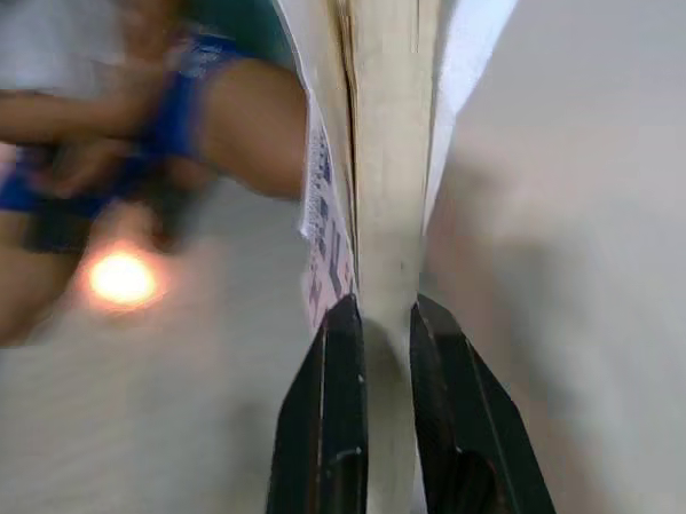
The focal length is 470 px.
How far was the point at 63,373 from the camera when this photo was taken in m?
0.866

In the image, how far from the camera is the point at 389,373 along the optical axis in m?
0.100

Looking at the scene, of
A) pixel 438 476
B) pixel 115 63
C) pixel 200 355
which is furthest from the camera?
pixel 200 355

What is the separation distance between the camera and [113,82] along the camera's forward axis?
0.613 metres

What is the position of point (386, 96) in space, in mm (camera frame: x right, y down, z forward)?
(8, -29, 82)

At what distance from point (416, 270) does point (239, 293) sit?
766 mm

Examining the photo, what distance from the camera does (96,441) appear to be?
2.733 feet

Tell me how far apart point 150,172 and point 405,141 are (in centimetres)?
87.7

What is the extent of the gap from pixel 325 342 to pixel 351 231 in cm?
2.3

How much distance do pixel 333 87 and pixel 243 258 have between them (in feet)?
2.561

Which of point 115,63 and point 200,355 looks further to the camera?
point 200,355

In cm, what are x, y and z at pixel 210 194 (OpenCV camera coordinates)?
(-25.8, -12.4, 89.8)

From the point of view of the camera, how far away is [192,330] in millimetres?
836

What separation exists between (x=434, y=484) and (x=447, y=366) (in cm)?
1.8

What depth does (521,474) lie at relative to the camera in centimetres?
6.4

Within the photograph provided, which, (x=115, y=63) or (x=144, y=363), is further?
(x=144, y=363)

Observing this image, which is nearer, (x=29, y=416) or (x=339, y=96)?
(x=339, y=96)

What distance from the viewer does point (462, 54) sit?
82mm

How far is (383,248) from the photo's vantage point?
90 millimetres

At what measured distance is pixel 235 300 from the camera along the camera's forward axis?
0.829m

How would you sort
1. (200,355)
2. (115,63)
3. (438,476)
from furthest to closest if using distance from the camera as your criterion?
1. (200,355)
2. (115,63)
3. (438,476)

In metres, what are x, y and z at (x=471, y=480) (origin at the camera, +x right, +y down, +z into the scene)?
(0.019, 0.033, 0.068)
